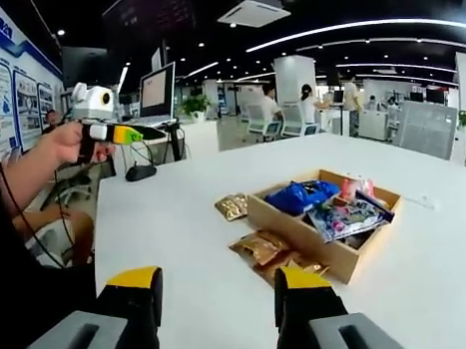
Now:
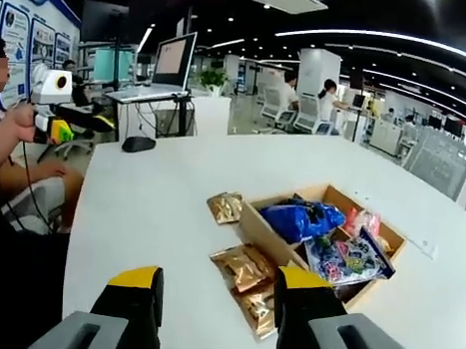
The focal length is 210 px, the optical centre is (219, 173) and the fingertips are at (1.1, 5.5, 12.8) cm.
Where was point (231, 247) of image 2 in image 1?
[245, 235]
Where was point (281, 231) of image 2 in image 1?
[286, 209]
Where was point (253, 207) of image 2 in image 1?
[257, 197]
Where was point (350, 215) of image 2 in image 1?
[344, 185]
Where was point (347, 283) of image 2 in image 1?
[353, 233]
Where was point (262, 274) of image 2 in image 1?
[278, 248]
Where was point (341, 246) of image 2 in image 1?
[341, 209]
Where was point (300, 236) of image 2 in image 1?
[302, 206]
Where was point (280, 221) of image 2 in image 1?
[283, 200]
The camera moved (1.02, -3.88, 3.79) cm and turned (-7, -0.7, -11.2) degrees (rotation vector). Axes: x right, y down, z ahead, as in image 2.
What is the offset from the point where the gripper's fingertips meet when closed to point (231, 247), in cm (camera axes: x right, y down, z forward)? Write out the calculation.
In image 1: (245, 235)
Lens distortion: small
Corrected for the turn = (245, 235) rotated by (7, 0.7, 11.2) degrees = (237, 212)
Shift in y = 212 - 247 = -35 px
Pixels from centre = 212 - 173 = 39 px
Depth = (focal length * move down - pixels from centre * move ahead) / shift = (210 * (-3.88) - 39 * 3.79) / (-35) = (-814.8 - 147.81) / (-35) = -962.61 / (-35) = 27.5 cm
Right of the camera ≈ 1.7 cm
Down from the camera ≈ 10.2 cm
Offset = (right, down, depth) - fingertips = (1.7, 10.2, 27.5) - (1.1, 5.5, 12.8) = (0.6, 4.7, 14.7) cm
Between the fingers? no
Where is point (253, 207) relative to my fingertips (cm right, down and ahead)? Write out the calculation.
In image 1: (257, 197)
Lens distortion: small
Corrected for the turn = (257, 197) rotated by (7, 0.7, 11.2) degrees = (256, 179)
Shift in y = 179 - 207 = -28 px
Pixels from centre = 179 - 173 = 6 px
Depth = (focal length * move down - pixels from centre * move ahead) / shift = (210 * (-3.88) - 6 * 3.79) / (-28) = (-814.8 - 22.74) / (-28) = -837.54 / (-28) = 29.9 cm
Right of the camera ≈ 5.0 cm
Down from the camera ≈ 5.1 cm
Offset = (right, down, depth) - fingertips = (5.0, 5.1, 29.9) - (1.1, 5.5, 12.8) = (3.9, -0.4, 17.1) cm
Between the fingers? no
